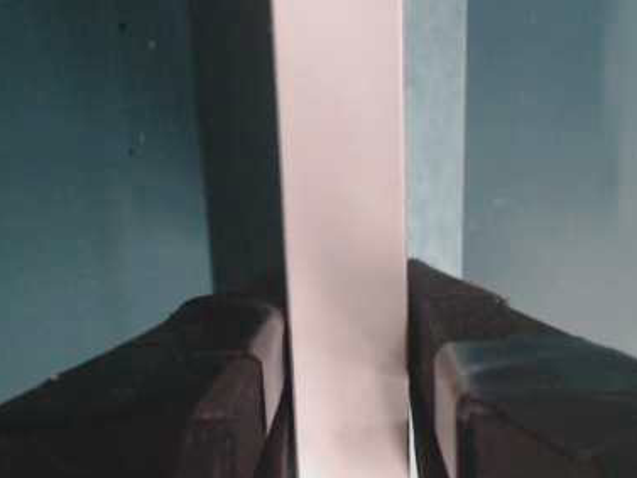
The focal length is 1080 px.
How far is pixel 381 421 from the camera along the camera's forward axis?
0.140 metres

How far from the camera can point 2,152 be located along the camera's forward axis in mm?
172

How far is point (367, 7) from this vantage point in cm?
12.3

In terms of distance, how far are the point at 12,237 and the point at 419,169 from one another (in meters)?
0.067

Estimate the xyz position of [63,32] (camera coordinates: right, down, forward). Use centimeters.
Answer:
(-3.9, -3.2, 16.6)

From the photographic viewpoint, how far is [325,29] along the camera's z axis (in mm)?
124

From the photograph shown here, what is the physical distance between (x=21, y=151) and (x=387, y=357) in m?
0.072

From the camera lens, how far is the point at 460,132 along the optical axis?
6.60 inches

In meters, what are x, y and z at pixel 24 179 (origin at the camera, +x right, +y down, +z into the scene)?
(-0.047, -0.009, 0.174)

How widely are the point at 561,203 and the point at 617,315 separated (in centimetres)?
2.2

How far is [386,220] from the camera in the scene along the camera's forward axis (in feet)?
0.432

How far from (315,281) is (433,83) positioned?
0.153 ft

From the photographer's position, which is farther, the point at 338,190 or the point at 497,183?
the point at 497,183

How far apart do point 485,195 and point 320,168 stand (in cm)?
4.9

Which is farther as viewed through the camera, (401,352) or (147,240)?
(147,240)

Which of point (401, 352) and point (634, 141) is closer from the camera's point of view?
point (401, 352)

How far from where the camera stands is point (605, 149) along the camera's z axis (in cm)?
16.8

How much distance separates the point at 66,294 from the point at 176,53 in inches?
1.75

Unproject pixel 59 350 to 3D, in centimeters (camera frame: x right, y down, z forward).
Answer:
(-4.3, 1.9, 18.2)

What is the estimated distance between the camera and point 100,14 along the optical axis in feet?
0.542

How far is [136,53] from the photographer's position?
0.167 metres
